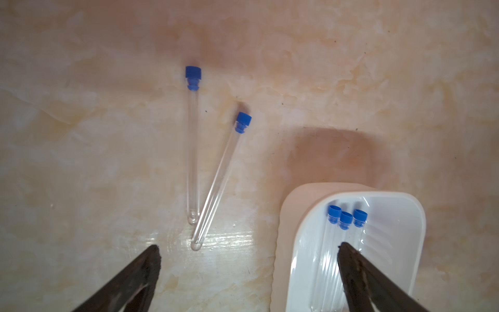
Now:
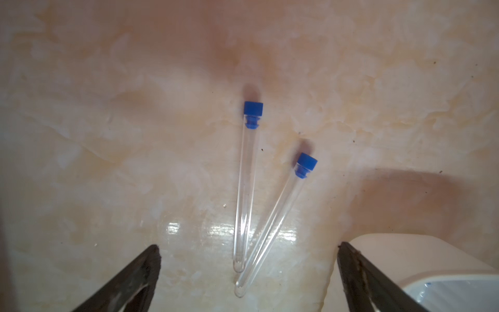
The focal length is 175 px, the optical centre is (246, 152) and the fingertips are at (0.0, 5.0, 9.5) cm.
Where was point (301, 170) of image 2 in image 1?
[240, 126]
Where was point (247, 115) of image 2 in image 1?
[188, 78]
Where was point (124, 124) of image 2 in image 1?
[80, 89]
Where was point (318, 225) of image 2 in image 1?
[263, 179]
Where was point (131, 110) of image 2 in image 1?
[86, 77]
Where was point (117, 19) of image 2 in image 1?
out of view
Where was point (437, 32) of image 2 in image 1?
[333, 19]
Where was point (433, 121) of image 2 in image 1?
[343, 87]
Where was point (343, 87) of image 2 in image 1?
[267, 59]
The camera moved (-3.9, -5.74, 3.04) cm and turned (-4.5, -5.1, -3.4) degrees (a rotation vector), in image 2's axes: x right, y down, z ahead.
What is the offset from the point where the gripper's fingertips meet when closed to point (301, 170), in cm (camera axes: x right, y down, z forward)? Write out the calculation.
Match in image 1: (240, 126)
Lens distortion: small
Corrected for the turn = (240, 126) rotated by (4.5, 5.1, 3.4) degrees = (258, 112)
Shift in y = 112 - 170 = -58 px
Pixels from centre = 112 - 152 = -40 px
Depth = (focal length · move down - pixels from centre · move ahead) / shift = (175 · (-5.74) - (-40) · 3.04) / (-58) = (-1004.5 - (-121.6)) / (-58) = -882.9 / (-58) = 15.2 cm
Right of the camera ≈ 4.8 cm
Down from the camera ≈ 1.4 cm
Offset = (right, down, depth) - fingertips = (4.8, 1.4, 15.2) - (0.0, 5.0, 9.5) = (4.8, -3.6, 5.7) cm
Between the fingers? no
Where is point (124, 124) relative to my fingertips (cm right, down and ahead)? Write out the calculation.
Match in image 1: (80, 89)
Lens distortion: small
Corrected for the turn = (80, 89) rotated by (4.5, 5.1, 3.4) degrees = (107, 69)
Shift in y = 69 - 124 = -55 px
Pixels from centre = 69 - 152 = -83 px
Depth = (focal length · move down - pixels from centre · move ahead) / shift = (175 · (-5.74) - (-83) · 3.04) / (-55) = (-1004.5 - (-252.32)) / (-55) = -752.18 / (-55) = 13.7 cm
Right of the camera = (x - centre x) · depth / focal length = (124 - 246) · 13.7 / 175 = -9.6 cm
Down from the camera = (y - centre y) · depth / focal length = (124 - 152) · 13.7 / 175 = -2.2 cm
Offset = (right, down, depth) - fingertips = (-9.6, -2.2, 13.7) - (0.0, 5.0, 9.5) = (-9.6, -7.2, 4.2) cm
Between the fingers? no
